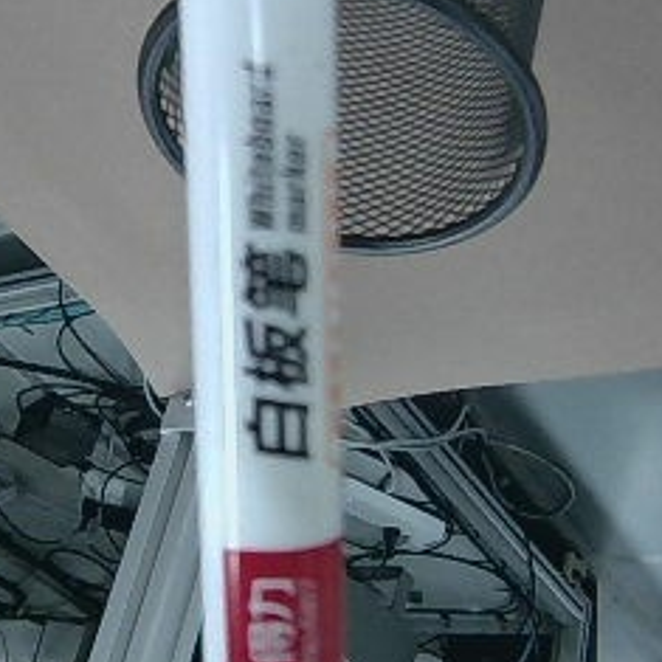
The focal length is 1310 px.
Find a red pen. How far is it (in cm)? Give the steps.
Pixel: (257, 392)
Edge pixels: (192, 373), (327, 371)
Apparent size = sqrt((327 - 192)^2 + (373 - 371)^2) = 135 px
Real size ≈ 1.2 cm
Distance = focal length * real size / apparent size = 1310 * 1.2 / 135 = 11.6 cm
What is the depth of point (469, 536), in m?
2.32
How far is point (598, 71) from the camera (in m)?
0.39
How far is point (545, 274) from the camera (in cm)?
47.6
